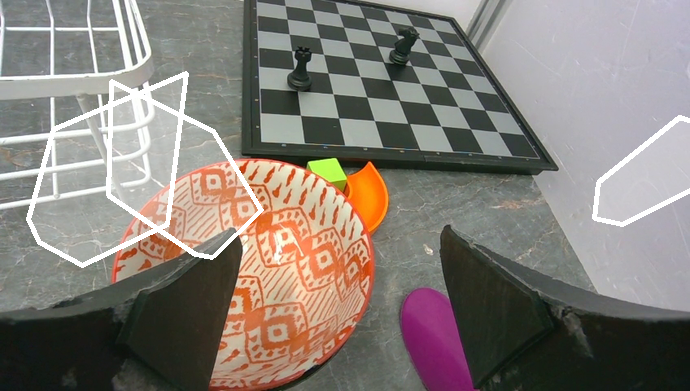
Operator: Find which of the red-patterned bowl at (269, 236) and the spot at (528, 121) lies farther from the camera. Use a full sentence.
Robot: Comparing how far the red-patterned bowl at (269, 236) and the spot at (528, 121) are from the camera, the farther is the spot at (528, 121).
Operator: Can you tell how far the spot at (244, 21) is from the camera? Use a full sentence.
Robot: The z-distance from the camera to the spot at (244, 21) is 39.7 cm.
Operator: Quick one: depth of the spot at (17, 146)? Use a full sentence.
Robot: The depth of the spot at (17, 146) is 25.3 cm.
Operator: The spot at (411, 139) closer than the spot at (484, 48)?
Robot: Yes.
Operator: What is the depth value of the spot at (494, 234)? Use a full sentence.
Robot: The range from the camera to the spot at (494, 234) is 30.7 cm.
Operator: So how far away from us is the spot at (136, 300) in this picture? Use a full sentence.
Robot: The camera's distance to the spot at (136, 300) comes out to 7.6 cm.
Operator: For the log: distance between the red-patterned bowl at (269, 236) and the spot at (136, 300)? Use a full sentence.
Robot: Going straight from the red-patterned bowl at (269, 236) to the spot at (136, 300) covers 13.9 cm.
